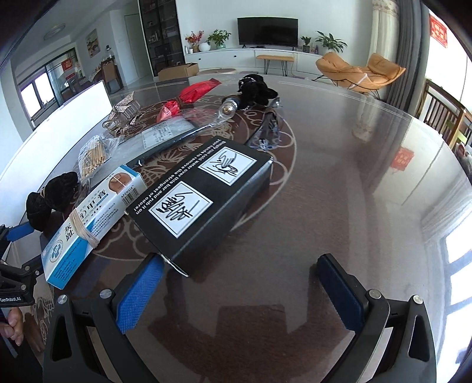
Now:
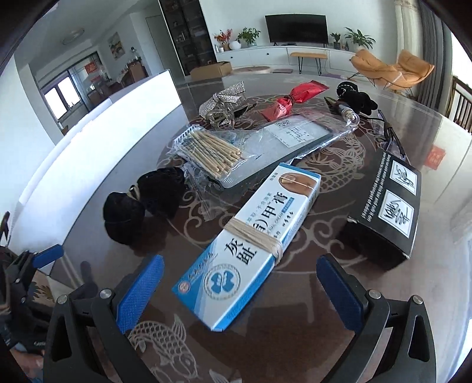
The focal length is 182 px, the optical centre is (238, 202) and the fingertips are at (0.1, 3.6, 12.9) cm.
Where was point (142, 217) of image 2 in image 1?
[50, 212]
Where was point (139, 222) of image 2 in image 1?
[47, 215]
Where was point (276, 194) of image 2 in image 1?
[101, 191]
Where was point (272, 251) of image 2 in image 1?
[78, 234]
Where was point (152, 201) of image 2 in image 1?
[50, 199]
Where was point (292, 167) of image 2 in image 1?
[126, 167]
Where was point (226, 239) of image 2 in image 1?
[67, 223]
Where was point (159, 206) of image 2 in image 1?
[53, 202]
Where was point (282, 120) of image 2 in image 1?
[160, 122]
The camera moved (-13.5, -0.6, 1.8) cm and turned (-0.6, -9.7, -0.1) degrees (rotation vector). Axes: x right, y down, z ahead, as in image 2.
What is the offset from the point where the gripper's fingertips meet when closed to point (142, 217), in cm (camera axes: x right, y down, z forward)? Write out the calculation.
Match in image 1: (50, 212)
Lens distortion: too large to triangulate
Depth ~ 16.7 cm
Right of the camera ~ -9.8 cm
Down from the camera ~ 1.5 cm
From the fingertips = (right, down, depth) - fingertips = (-9.8, 1.5, 16.7) - (0.1, 3.6, 12.9) = (-9.9, -2.1, 3.8) cm
Between the fingers? no
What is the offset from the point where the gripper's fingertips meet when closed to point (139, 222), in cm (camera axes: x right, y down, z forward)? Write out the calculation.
Match in image 1: (47, 215)
Lens distortion: too large to triangulate
Depth ~ 16.3 cm
Right of the camera ~ -10.0 cm
Down from the camera ~ 2.0 cm
From the fingertips = (right, down, depth) - fingertips = (-10.0, 2.0, 16.3) - (0.1, 3.6, 12.9) = (-10.1, -1.6, 3.4) cm
Between the fingers? no
